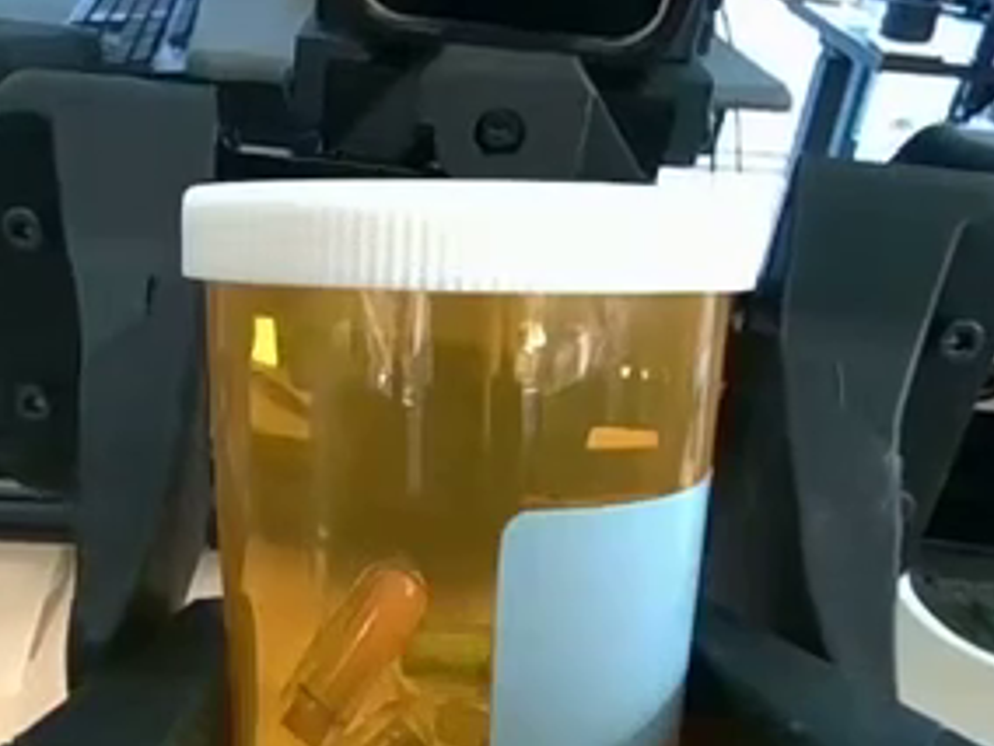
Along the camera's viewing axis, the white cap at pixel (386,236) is 7.6 centimeters out.
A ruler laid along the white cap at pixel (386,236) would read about 3.9 centimeters.
